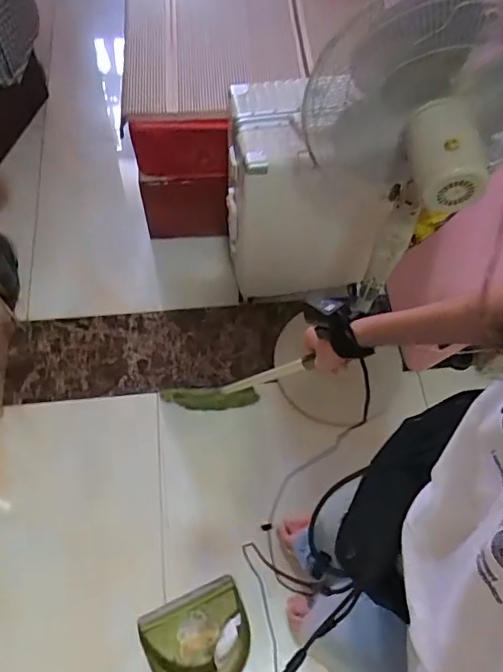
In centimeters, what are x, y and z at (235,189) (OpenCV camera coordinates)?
(-4.3, -39.2, 139.0)

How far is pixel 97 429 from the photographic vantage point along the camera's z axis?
60.09 inches

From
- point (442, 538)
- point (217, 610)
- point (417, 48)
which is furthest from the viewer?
point (217, 610)

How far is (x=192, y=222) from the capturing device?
5.788ft

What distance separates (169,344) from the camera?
164.6cm

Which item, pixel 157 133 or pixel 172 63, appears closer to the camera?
pixel 157 133

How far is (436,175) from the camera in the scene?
0.800m

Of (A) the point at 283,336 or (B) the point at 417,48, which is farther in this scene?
(A) the point at 283,336

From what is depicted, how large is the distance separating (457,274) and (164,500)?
1.084 metres

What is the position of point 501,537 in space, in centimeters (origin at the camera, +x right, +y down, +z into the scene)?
(15.5, 12.5, 32.1)

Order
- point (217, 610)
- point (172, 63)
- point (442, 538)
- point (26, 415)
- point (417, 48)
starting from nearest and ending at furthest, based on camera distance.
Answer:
point (442, 538) → point (417, 48) → point (217, 610) → point (26, 415) → point (172, 63)

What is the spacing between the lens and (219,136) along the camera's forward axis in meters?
1.456

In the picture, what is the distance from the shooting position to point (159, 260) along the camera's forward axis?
7.274 ft

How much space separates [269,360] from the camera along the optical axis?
5.378 ft

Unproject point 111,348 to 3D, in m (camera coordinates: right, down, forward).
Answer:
(-0.443, 0.039, 1.644)

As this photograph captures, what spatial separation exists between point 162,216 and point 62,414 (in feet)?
2.289

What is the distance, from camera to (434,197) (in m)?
0.816

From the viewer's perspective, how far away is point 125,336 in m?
1.655

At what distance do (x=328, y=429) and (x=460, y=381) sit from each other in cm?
39.7

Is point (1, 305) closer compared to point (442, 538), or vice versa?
point (442, 538)

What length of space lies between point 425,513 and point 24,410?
133.7cm

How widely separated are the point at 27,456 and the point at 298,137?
1.147 m

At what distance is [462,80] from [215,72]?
4.889ft
